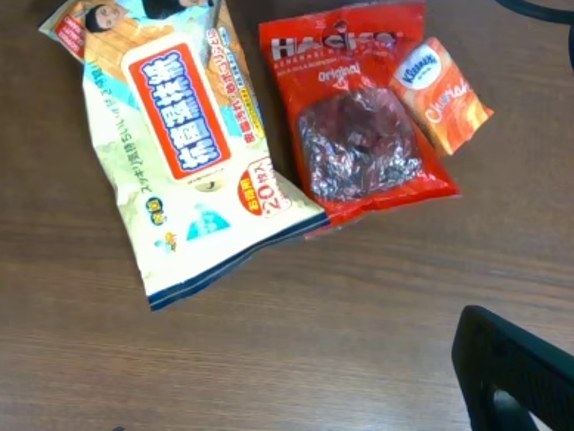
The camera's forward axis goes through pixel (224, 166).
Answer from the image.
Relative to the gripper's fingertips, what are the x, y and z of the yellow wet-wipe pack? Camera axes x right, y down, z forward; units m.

-0.008, -0.008, 0.234

